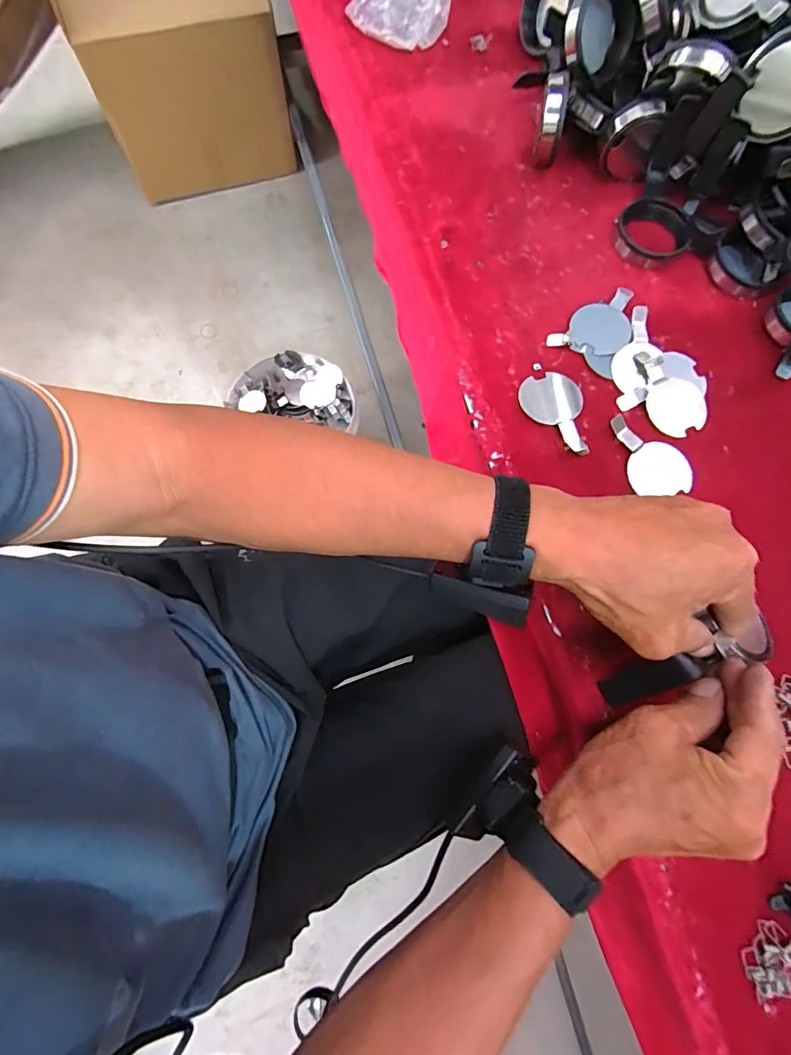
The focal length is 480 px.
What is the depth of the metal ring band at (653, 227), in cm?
46.4
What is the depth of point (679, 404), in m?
0.412
